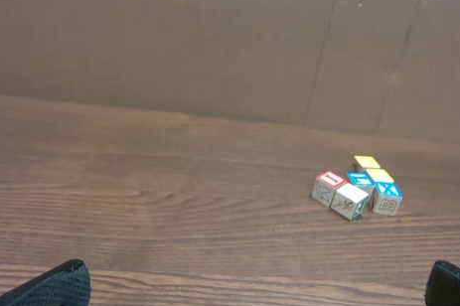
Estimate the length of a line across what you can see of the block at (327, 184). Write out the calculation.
True span ≈ 4.1 cm
Edges: (316, 200), (335, 174)
Span in the image = √((335 - 316)² + (200 - 174)²) = 32 px
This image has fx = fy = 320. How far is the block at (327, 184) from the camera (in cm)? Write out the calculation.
Depth = focal length · true span / span in the image = 320 · 4.1 / 32 = 41.0 cm
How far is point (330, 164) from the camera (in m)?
0.51
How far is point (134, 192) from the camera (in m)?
0.39
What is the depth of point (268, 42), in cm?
54.8
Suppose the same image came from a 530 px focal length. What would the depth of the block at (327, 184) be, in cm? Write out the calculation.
Depth = focal length · true span / span in the image = 530 · 4.1 / 32 = 67.9 cm
